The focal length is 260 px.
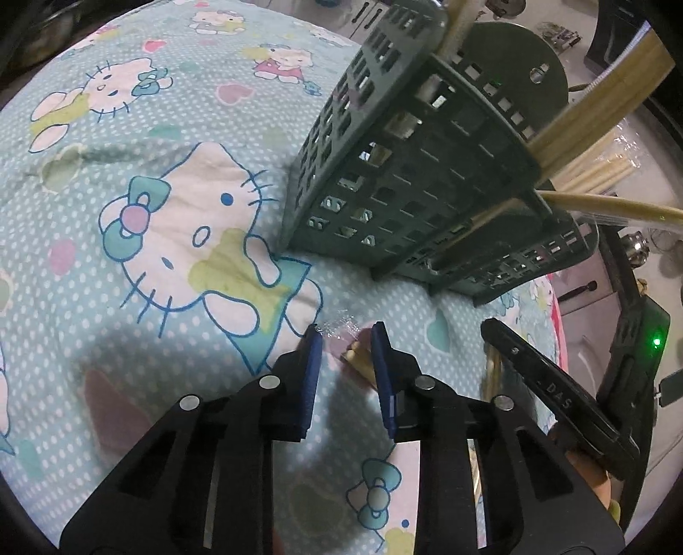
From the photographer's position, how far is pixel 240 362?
0.307 feet

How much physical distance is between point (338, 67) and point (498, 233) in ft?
0.951

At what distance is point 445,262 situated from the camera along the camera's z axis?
14.7 cm

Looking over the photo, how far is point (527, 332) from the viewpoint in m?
0.235

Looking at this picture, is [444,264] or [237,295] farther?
[444,264]

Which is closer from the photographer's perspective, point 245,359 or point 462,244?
point 245,359

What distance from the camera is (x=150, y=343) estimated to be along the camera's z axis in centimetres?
7.7

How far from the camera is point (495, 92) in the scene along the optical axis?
10.2cm

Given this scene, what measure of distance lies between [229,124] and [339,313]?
133 mm

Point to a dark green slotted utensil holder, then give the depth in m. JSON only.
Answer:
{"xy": [410, 179], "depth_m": 0.084}

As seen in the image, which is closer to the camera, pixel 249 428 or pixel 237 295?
pixel 249 428

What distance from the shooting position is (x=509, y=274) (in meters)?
0.154

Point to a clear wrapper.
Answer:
(358, 355)

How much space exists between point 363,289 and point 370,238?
3.0 centimetres

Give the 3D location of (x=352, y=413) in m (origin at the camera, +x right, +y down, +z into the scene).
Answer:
(0.005, 0.064, 0.108)

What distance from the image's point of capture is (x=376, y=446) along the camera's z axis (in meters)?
0.106

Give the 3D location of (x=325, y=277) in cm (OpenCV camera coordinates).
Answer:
(-0.7, 0.2, 13.0)

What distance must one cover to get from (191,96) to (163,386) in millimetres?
177

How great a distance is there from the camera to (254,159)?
5.34 inches

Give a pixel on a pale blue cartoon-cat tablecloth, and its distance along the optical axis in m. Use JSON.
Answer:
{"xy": [128, 264], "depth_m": 0.082}
